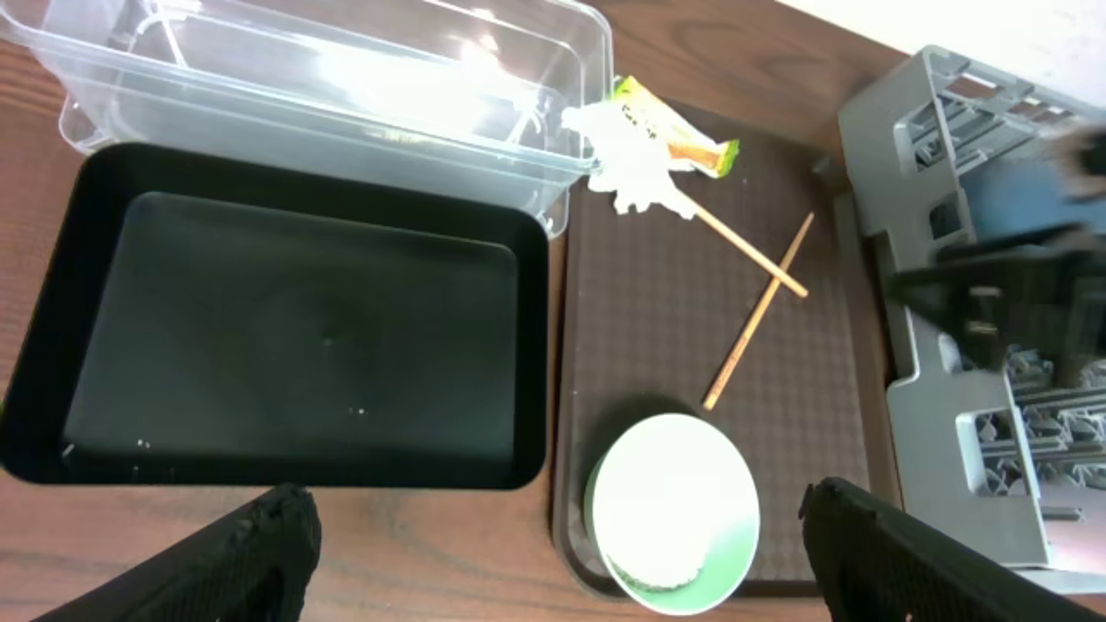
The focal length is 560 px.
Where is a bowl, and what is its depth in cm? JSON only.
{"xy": [669, 498], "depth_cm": 38.7}
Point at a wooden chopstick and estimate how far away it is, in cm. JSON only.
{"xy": [797, 242], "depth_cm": 52.4}
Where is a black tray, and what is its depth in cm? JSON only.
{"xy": [286, 336], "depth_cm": 34.9}
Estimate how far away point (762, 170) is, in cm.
54.0
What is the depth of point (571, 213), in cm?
44.7
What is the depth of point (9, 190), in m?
0.326
